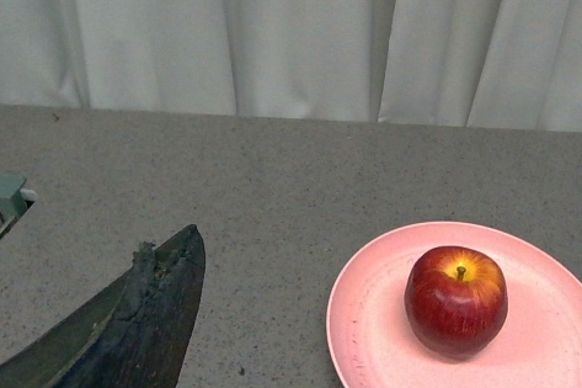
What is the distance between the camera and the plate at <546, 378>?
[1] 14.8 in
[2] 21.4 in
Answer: [1] 14.8 in
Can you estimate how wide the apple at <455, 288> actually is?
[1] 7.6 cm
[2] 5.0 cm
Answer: [1] 7.6 cm
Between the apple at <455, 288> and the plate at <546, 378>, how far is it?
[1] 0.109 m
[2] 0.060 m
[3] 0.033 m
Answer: [1] 0.109 m
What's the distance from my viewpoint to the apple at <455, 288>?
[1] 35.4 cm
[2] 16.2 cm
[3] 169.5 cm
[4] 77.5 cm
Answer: [1] 35.4 cm
